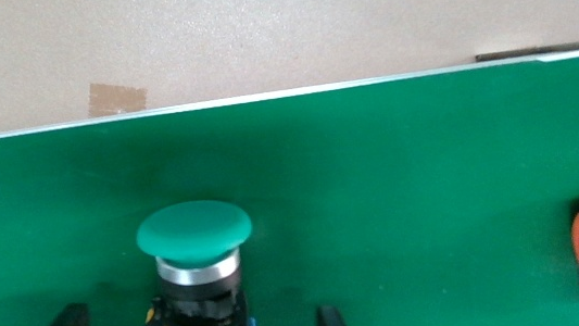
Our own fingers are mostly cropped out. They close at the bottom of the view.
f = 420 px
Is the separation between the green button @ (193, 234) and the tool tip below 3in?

yes

